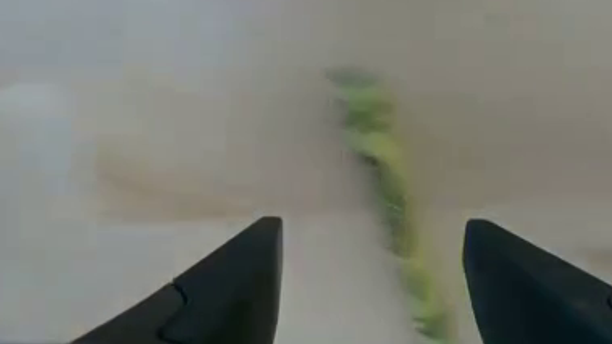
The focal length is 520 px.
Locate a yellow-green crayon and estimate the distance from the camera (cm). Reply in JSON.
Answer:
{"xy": [389, 209], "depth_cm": 14.3}

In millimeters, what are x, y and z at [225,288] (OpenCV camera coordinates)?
(-11, 16, 73)

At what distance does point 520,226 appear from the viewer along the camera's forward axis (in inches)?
5.44

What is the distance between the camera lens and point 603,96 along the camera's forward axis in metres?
0.12

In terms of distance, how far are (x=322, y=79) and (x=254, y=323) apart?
0.232ft

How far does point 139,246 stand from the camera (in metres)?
0.16

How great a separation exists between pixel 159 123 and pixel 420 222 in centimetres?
7.7

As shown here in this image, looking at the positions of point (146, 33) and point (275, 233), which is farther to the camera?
point (146, 33)

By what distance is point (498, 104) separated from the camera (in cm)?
12.7

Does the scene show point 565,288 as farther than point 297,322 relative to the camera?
No

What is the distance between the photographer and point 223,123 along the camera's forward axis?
5.63 inches

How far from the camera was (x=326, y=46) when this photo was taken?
0.13 metres

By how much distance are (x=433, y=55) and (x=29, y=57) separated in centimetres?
10.9

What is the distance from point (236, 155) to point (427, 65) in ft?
0.19

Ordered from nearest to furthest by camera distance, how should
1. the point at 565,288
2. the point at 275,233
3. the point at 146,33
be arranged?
1. the point at 565,288
2. the point at 275,233
3. the point at 146,33

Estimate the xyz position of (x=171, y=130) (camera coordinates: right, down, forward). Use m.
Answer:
(-0.037, -0.012, 0.147)

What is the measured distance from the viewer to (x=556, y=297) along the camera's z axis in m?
0.07

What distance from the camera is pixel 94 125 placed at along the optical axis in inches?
5.92
